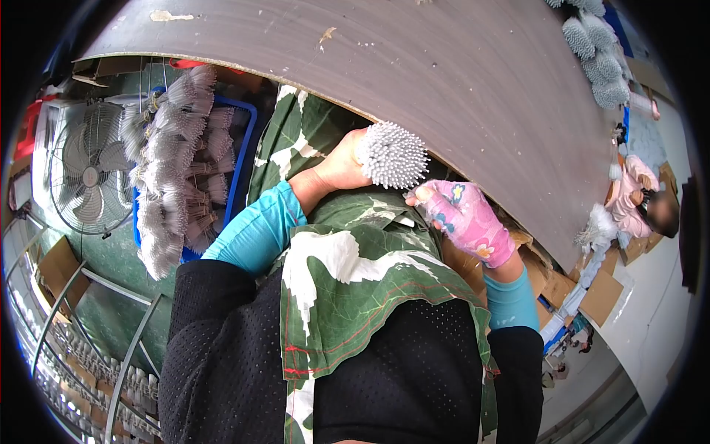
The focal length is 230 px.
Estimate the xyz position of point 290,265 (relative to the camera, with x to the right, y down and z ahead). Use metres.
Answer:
(-0.050, 0.025, 0.180)

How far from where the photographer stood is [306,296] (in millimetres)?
163

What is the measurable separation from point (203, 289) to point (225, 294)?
0.093 ft

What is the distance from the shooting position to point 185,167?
0.46m

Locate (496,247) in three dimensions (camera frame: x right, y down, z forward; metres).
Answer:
(0.157, 0.013, 0.208)

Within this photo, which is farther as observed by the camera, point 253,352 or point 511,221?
point 511,221

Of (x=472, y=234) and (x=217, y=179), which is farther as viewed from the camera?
(x=217, y=179)

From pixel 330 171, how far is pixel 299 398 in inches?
10.10

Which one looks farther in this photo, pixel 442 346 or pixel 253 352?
pixel 442 346

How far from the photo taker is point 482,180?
0.30 metres

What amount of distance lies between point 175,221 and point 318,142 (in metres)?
0.48

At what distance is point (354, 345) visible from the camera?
0.461 ft

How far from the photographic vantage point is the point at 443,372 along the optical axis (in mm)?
155

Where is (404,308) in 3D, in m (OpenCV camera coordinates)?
(0.049, 0.068, 0.199)

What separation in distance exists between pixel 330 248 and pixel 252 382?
126 mm

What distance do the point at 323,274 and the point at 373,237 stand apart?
0.09 metres

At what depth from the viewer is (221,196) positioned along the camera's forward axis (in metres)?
0.62

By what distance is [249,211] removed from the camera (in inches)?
10.91

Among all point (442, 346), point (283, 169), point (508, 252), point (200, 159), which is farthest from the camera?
point (200, 159)

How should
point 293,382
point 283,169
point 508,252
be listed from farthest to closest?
point 283,169 → point 508,252 → point 293,382

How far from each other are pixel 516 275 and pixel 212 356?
1.058 ft

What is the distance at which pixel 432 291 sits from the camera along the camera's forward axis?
0.474 feet

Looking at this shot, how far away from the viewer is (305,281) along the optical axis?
171 mm
